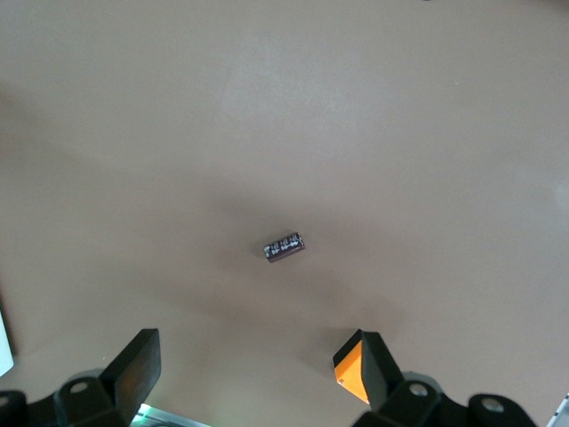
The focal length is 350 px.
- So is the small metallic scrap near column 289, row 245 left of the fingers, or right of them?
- right
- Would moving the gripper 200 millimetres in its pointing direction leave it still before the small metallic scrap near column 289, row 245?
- yes
